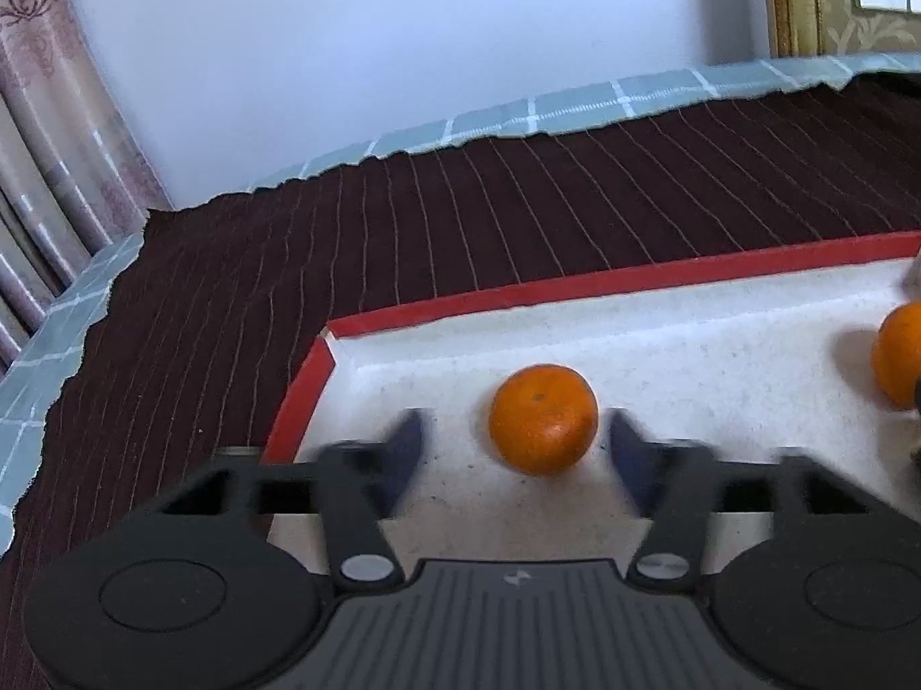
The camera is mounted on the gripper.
What's the camera's distance to the red-rimmed white tray near (743, 354)?

20.8 cm

Let's figure out how wide the orange near (541, 420) is.

4.1 cm

From the camera's point of view, which is nearer: the dark striped cloth near (220, 308) or the orange near (541, 420)?

the orange

Estimate the real-world distance between the red-rimmed white tray near (743, 354) and the orange near (541, 420).

9.8 cm

